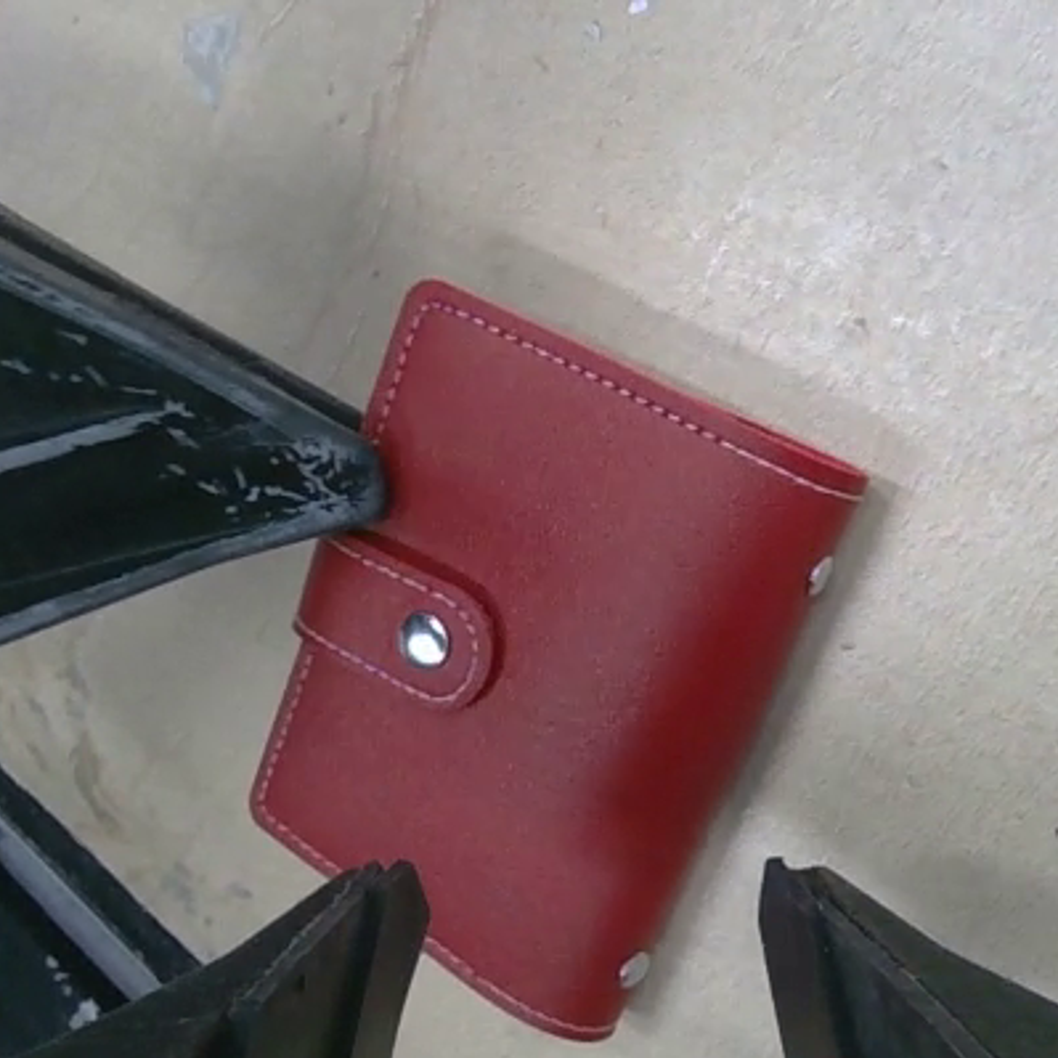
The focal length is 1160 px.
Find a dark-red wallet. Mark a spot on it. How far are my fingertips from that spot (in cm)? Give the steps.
Where the fingertips would meet: at (587, 857), depth ≈ 14.8 cm
Dark-red wallet: at (544, 624), depth ≈ 18.1 cm
Forward = object depth - fingertip depth = 18.1 - 14.8 = 3.3 cm
Right of the fingertips ≈ -0.7 cm
Down from the fingertips ≈ -3.1 cm
Total distance = sqrt(forward^2 + right^2 + down^2) = sqrt(3.3^2 + (-0.7)^2 + (-3.1)^2) = 4.6 cm
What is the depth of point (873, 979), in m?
0.107
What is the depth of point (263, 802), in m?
0.214
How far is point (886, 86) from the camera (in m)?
0.164
